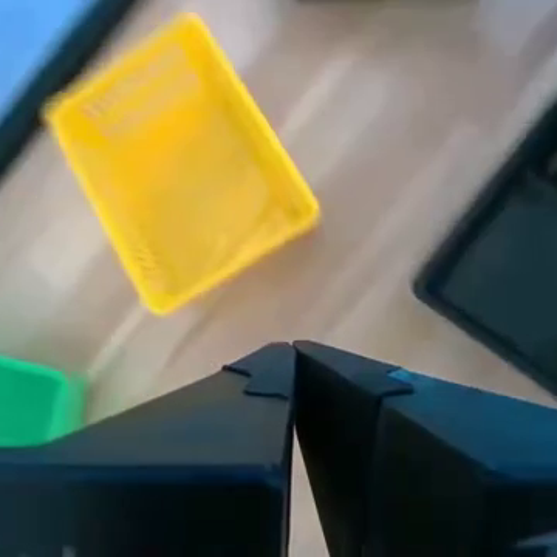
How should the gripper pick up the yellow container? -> Pinch one of its side walls at the rim and lift it gently, keeping it level.
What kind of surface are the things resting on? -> A light wood-look surface
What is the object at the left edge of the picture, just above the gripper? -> It is a green plastic container, partly out of view.
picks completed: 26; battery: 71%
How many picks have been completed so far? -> 26 picks
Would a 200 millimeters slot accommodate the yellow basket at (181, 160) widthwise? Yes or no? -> yes
